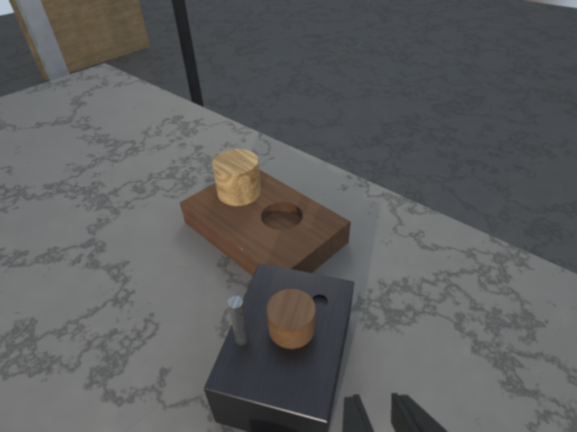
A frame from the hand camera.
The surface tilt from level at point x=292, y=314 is 0°.
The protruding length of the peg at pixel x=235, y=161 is 37 mm.
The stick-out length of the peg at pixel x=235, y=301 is 39 mm.
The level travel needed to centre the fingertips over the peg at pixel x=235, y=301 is 108 mm.
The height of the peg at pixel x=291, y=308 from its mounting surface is 21 mm.
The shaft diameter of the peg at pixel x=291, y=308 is 30 mm.
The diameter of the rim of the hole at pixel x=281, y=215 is 39 mm.
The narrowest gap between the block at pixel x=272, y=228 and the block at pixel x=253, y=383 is 6 mm.
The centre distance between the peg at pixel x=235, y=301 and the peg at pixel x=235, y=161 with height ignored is 179 mm.
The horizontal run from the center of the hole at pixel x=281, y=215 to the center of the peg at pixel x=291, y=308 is 133 mm.
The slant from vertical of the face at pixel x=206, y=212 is 90°.
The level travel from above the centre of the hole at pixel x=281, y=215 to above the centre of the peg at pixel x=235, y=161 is 56 mm.
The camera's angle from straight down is 49°.
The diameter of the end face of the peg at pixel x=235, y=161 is 43 mm.
